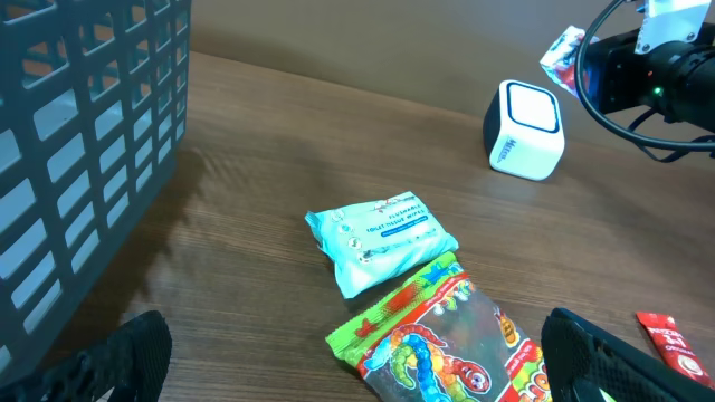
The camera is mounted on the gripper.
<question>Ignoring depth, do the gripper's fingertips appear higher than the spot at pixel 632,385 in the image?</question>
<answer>Yep.</answer>
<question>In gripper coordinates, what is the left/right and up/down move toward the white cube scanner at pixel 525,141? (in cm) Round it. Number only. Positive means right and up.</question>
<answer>(21, -6)</answer>
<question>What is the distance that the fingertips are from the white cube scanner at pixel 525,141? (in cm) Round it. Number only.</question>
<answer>43</answer>
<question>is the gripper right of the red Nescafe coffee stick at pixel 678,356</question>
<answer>Nope.</answer>
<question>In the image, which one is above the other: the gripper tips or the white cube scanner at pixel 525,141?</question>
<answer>The white cube scanner at pixel 525,141.</answer>
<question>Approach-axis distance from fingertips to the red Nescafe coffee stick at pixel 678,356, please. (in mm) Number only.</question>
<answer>145</answer>
